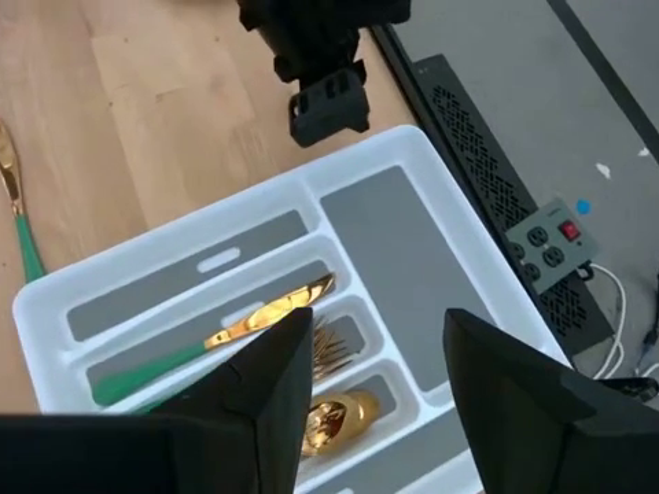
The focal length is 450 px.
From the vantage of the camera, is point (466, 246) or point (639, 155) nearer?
point (466, 246)

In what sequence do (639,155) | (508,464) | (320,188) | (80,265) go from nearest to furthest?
(508,464) < (80,265) < (320,188) < (639,155)

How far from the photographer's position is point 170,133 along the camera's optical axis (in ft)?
1.542

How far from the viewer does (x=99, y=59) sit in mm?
495

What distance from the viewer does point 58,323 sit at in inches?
14.86

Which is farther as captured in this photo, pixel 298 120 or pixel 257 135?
pixel 257 135

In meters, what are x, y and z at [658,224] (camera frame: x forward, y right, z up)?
(1.395, 1.053, 0.072)

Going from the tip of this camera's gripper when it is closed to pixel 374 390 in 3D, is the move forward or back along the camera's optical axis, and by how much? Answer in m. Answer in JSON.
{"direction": "forward", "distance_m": 0.276}

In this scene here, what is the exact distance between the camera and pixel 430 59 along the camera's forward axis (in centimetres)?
85.0

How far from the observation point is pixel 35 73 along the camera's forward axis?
486 millimetres

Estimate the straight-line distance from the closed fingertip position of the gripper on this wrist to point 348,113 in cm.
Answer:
21.7

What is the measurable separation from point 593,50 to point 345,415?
1792 mm

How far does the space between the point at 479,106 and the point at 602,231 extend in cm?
56.7

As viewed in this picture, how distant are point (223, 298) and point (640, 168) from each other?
1.573 m

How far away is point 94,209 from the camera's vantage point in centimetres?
44.1

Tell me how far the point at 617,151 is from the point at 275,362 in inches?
68.54

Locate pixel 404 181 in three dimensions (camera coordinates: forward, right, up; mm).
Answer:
(450, 76, 66)

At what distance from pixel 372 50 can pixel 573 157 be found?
121.9 cm

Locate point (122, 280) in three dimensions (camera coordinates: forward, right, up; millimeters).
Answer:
(408, -187, -31)

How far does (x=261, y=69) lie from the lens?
49.9 cm

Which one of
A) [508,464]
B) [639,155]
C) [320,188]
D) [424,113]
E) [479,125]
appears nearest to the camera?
[508,464]

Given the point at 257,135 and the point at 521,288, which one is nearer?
the point at 521,288

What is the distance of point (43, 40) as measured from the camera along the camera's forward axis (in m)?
0.500

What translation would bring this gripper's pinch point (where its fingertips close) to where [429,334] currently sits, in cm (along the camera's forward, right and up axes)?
(30.2, 7.9, -6.2)

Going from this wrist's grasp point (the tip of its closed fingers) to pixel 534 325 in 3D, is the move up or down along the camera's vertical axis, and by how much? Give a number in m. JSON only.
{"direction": "down", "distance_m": 0.050}

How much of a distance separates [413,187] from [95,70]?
36.8cm

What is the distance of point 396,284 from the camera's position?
0.423 meters
